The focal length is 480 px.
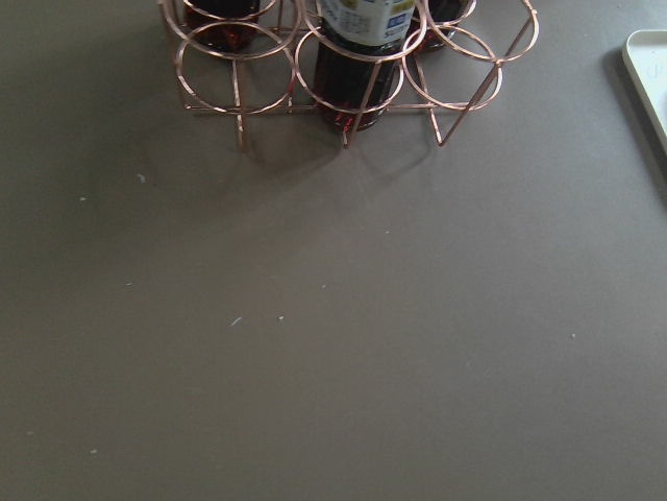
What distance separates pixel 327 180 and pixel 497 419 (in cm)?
22.4

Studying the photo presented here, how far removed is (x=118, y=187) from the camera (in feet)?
1.278

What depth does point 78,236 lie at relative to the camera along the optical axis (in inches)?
14.92

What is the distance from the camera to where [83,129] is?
401 mm

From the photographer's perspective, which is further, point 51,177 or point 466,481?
point 51,177

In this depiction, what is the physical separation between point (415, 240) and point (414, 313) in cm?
5.8

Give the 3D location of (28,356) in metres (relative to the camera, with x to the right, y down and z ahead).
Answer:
(-0.225, 0.076, 0.356)

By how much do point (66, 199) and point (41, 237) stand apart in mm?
35

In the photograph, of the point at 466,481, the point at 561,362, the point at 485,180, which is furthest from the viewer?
the point at 485,180

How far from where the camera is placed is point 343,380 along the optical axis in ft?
1.178

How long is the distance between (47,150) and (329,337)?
0.903 feet

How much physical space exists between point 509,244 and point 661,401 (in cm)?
16.1

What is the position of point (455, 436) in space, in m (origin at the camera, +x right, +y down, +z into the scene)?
(0.089, 0.133, 0.352)

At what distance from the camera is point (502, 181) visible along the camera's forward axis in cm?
40.1

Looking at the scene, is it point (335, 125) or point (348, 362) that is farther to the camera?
point (335, 125)

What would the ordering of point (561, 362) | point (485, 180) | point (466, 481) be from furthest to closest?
point (485, 180), point (561, 362), point (466, 481)

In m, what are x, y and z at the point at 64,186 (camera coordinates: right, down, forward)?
(-0.216, -0.054, 0.388)

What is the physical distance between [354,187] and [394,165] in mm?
38

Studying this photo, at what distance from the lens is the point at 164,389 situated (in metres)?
0.354

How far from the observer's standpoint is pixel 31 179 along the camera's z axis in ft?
1.274

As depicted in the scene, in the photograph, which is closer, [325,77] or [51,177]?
[325,77]

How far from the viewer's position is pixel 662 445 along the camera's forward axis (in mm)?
356

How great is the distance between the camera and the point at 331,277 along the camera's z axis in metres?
0.378
